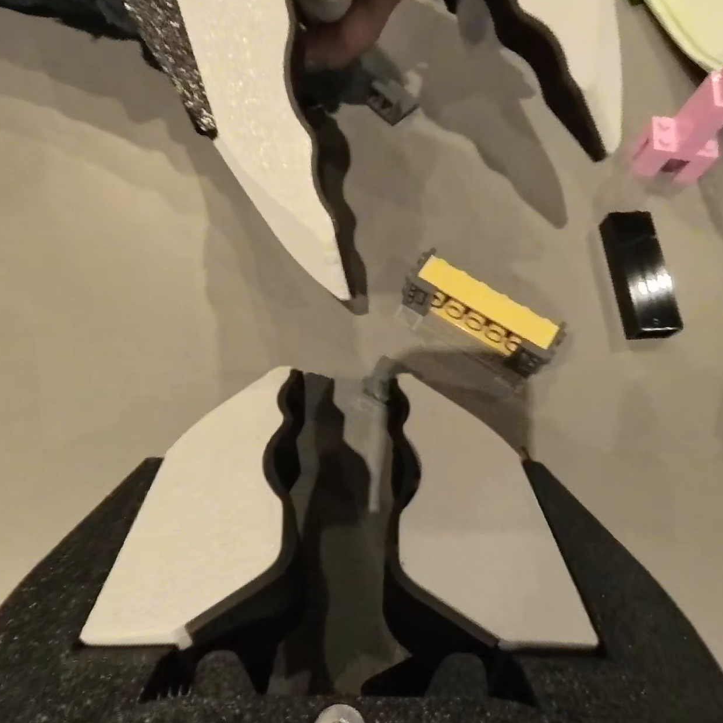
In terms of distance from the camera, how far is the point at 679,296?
18.4 centimetres

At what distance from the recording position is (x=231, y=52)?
0.129m

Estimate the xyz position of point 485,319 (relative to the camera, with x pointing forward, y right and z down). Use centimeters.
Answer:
(16.5, 4.2, -1.3)

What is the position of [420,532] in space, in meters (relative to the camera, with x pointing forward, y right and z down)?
(0.075, 0.010, 0.029)

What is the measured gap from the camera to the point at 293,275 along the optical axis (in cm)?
17.9

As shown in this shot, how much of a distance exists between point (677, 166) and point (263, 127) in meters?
0.170

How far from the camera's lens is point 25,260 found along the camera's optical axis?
175mm

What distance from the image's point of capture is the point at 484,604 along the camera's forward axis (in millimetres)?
64

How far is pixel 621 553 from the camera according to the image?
7.3 cm

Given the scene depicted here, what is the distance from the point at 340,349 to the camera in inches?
6.64

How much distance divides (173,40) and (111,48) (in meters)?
0.119

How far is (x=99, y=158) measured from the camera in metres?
0.195

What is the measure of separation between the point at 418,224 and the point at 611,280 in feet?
0.249

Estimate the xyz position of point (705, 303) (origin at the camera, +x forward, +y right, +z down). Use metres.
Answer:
(0.183, 0.128, -0.019)

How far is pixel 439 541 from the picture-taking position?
0.243 feet

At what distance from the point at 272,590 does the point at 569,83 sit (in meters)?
0.135

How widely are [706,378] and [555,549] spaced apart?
0.136m
